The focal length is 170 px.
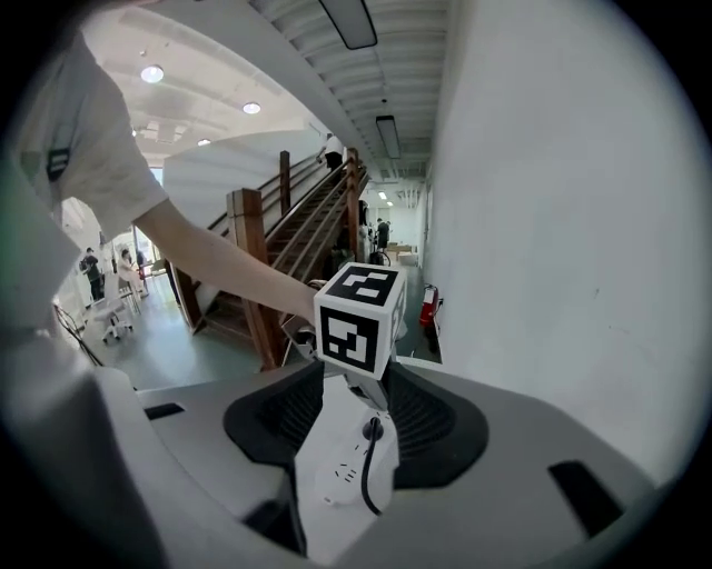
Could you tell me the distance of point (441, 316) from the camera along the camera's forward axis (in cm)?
151.5

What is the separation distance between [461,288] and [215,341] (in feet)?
7.760

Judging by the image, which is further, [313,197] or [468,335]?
[313,197]

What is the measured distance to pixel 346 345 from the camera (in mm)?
132

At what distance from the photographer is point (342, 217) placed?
2.552 meters

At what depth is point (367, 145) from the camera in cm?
246.9

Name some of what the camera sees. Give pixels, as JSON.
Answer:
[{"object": "black plug", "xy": [373, 426]}, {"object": "white power strip", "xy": [339, 472]}]

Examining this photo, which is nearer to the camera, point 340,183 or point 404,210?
point 340,183

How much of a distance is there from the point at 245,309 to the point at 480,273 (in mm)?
1376

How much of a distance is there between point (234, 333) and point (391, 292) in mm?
1923

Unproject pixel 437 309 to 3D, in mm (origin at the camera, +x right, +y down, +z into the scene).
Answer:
(809, 257, 1571)

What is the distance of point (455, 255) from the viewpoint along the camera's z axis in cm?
120.4

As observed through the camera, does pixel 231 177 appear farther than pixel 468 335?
Yes

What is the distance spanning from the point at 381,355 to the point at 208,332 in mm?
2344

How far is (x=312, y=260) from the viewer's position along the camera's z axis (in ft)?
6.180

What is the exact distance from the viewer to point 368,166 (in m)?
3.163

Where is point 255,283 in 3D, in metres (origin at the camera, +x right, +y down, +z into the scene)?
(-0.128, 0.000, 0.195)

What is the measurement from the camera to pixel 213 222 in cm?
178.0
